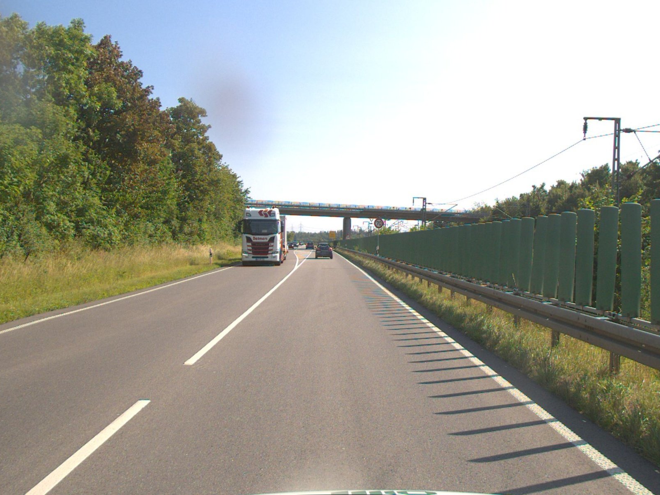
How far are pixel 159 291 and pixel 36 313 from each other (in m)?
6.30

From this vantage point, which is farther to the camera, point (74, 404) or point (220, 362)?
point (220, 362)

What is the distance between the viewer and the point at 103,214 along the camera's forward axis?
30.6 meters

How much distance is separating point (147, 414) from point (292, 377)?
2.07 m

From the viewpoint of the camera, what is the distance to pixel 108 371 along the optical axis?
26.2 feet

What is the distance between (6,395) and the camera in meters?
6.71

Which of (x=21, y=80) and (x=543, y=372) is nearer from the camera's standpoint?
(x=543, y=372)

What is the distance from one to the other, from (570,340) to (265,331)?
5061mm

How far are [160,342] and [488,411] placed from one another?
5.77 m

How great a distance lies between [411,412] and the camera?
6.05 metres

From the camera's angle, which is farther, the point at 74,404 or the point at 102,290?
the point at 102,290

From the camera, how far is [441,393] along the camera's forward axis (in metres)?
6.79

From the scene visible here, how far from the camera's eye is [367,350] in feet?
30.9

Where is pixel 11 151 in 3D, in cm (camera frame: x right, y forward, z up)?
(-975, 2066, 280)

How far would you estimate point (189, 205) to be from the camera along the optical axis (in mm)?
47627

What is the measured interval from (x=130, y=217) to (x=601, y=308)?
30.8m

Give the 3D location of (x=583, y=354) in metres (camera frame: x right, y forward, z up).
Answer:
(3.25, 8.47, -1.30)

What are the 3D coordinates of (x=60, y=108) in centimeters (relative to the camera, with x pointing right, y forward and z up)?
(-1220, 3044, 598)

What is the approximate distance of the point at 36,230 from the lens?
23868mm

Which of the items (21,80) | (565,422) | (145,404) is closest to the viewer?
(565,422)

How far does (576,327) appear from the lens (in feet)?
26.1

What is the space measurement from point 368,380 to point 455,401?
1.25m

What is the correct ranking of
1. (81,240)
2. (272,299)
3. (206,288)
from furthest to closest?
1. (81,240)
2. (206,288)
3. (272,299)
